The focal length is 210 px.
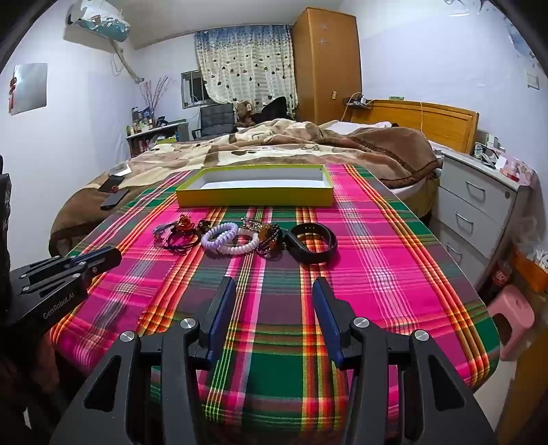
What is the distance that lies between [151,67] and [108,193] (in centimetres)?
265.1

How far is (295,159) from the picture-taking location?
85.1 centimetres

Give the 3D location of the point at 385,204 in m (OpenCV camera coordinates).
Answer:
(0.202, -0.044, 0.338)

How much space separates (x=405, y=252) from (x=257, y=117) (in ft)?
8.483

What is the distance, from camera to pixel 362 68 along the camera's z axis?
1.625 meters

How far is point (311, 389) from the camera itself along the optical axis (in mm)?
109

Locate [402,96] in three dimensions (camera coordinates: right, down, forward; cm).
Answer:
(106.5, -109.3, 122.7)

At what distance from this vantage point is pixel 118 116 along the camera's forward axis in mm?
1708

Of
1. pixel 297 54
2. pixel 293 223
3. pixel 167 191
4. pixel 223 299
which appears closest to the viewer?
pixel 223 299

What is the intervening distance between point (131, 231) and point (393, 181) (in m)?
0.842

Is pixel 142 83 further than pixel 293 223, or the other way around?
pixel 142 83

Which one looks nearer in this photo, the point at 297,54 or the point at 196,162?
the point at 196,162

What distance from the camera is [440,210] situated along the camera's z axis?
28.17 inches

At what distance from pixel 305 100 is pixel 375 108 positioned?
898 millimetres

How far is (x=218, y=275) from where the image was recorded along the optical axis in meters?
0.213

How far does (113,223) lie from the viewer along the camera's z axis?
0.331 metres

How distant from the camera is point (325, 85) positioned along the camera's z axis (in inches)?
68.98

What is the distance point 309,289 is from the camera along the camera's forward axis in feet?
0.633

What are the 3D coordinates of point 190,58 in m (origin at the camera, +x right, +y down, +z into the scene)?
(-1.103, -2.303, 1.974)

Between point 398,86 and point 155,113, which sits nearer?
point 398,86

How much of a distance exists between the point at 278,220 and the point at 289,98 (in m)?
2.738

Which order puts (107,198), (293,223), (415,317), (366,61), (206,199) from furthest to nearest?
(366,61) > (107,198) > (206,199) > (293,223) > (415,317)

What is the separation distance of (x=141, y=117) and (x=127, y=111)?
252 mm
